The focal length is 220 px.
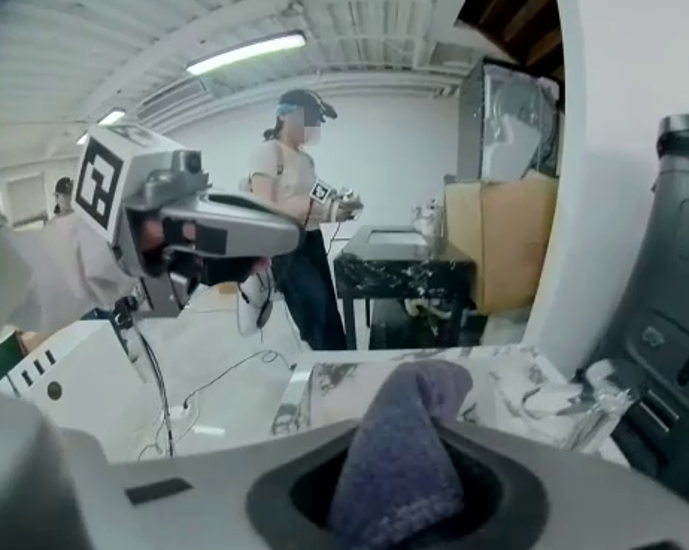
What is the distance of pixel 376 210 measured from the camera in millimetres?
3280

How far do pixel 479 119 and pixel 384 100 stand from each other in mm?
2249

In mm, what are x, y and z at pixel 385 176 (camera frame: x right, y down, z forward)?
(541, -1422, 3117)

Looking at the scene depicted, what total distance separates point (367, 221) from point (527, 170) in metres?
2.40

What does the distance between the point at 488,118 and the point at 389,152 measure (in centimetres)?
208.2

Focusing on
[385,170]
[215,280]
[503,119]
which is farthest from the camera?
[385,170]

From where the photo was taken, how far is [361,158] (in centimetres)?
310.8

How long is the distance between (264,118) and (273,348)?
326.4cm

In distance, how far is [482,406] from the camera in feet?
1.10

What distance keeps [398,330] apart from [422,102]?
127.41 inches

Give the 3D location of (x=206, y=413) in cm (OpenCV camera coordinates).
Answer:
(-97.1, 87.3, 128.4)

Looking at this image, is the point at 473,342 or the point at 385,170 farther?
the point at 385,170

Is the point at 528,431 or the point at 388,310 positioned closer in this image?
the point at 528,431

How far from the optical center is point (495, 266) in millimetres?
640

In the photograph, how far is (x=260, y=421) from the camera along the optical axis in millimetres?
1208

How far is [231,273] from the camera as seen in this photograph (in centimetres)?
21.2

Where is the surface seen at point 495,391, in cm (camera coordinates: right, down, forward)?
(25.3, 19.7, 29.2)

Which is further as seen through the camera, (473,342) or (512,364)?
(473,342)

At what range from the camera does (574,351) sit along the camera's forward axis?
1.690ft

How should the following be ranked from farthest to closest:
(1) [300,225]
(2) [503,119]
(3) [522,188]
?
(2) [503,119] > (3) [522,188] > (1) [300,225]

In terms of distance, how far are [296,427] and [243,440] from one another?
1222mm

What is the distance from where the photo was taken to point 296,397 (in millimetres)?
301

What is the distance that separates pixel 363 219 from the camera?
335.4 centimetres
